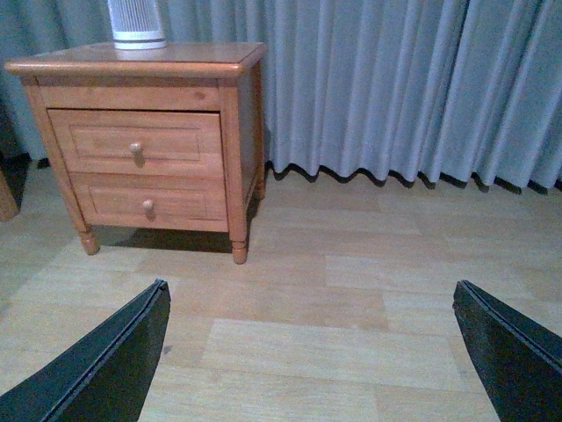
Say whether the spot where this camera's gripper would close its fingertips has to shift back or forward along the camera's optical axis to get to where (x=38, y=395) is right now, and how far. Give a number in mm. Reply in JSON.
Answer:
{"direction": "back", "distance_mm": 40}

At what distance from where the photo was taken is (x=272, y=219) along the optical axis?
113.1cm

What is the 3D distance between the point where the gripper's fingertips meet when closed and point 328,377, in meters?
0.617

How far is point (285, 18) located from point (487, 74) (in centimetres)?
56.7

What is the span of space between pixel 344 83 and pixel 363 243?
18.32 inches

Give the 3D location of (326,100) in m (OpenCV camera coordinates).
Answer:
(0.134, -0.341, 1.041)

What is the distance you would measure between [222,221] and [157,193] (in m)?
0.159

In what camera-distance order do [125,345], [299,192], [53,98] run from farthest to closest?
[299,192] > [53,98] > [125,345]

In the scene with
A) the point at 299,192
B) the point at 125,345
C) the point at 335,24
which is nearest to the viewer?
the point at 125,345

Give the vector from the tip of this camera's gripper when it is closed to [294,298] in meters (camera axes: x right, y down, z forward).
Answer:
(0.024, 0.175, 0.730)

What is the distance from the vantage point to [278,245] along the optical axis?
1.016 metres

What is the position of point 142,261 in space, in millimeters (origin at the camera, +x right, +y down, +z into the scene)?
(-372, 124, 936)

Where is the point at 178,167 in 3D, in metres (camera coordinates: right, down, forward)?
(-0.222, -0.103, 0.755)

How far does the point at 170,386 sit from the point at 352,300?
0.434 m

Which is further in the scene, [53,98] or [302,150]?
[302,150]

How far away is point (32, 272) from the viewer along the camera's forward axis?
0.893m

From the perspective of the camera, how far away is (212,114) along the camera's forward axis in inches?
27.41

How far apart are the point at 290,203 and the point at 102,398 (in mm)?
1151

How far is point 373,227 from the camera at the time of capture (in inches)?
43.43

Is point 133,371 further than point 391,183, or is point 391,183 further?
point 391,183

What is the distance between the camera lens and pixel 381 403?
605 mm

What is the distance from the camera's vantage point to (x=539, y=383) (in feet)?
0.237

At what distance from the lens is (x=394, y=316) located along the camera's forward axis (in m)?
0.783

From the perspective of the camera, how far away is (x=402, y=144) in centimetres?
109.3

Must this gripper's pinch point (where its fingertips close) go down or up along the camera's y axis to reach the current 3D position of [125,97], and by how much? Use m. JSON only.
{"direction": "up", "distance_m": 0.257}

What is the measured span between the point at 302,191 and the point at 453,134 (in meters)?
0.525
